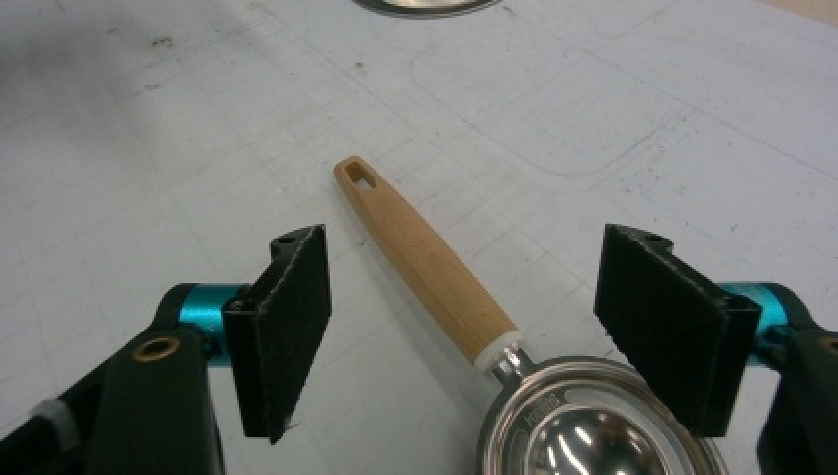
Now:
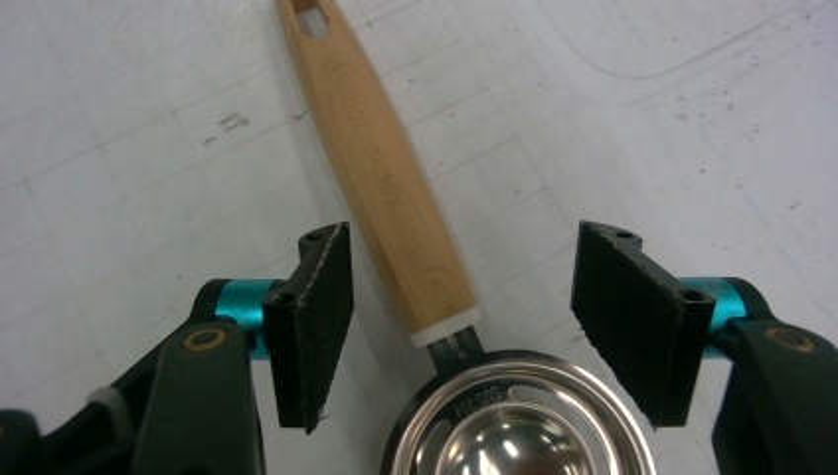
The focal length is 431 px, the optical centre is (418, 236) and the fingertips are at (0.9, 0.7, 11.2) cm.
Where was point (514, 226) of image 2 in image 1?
[532, 282]
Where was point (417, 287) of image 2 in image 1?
[471, 321]
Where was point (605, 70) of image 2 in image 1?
[563, 174]
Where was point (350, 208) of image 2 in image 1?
[410, 286]
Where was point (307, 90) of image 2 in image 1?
[366, 220]
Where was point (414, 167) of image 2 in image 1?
[449, 248]
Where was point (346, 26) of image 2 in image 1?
[385, 182]
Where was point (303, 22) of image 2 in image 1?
[357, 185]
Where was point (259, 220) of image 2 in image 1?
[343, 315]
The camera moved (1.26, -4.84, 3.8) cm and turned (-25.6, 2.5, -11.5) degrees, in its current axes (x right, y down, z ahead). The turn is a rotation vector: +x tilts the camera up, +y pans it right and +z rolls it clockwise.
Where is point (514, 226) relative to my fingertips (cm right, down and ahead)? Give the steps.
Same point in image 1: (532, 282)
Lens distortion: small
Without the rotation = (532, 282) rotated by (25.6, -2.5, 11.5) degrees = (524, 107)
Disparity in y = 107 - 226 = -119 px
Pixels from centre = 107 - 236 = -129 px
Depth = (focal length × move down - pixels from centre × move ahead) / disparity = (431 × (-4.84) - (-129) × 3.8) / (-119) = (-2086.04 - (-490.2)) / (-119) = -1595.84 / (-119) = 13.4 cm
Right of the camera = (x - centre x) × depth / focal length = (514 - 418) × 13.4 / 431 = 3.0 cm
Down from the camera = (y - centre y) × depth / focal length = (226 - 236) × 13.4 / 431 = -0.3 cm
Offset = (right, down, depth) - fingertips = (3.0, -0.3, 13.4) - (0.9, 0.7, 11.2) = (2.1, -1.0, 2.2) cm
Between the fingers? no
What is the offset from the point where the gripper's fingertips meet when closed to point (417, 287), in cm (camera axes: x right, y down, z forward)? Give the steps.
Same point in image 1: (471, 321)
Lens distortion: small
Without the rotation = (471, 321) rotated by (25.6, -2.5, 11.5) degrees = (454, 134)
Disparity in y = 134 - 287 = -153 px
Pixels from centre = 134 - 236 = -102 px
Depth = (focal length × move down - pixels from centre × move ahead) / disparity = (431 × (-4.84) - (-102) × 3.8) / (-153) = (-2086.04 - (-387.6)) / (-153) = -1698.44 / (-153) = 11.1 cm
Right of the camera = (x - centre x) × depth / focal length = (417 - 418) × 11.1 / 431 = 0.0 cm
Down from the camera = (y - centre y) × depth / focal length = (287 - 236) × 11.1 / 431 = 1.3 cm
Offset = (right, down, depth) - fingertips = (0.0, 1.3, 11.1) - (0.9, 0.7, 11.2) = (-0.9, 0.6, -0.1) cm
Between the fingers? yes
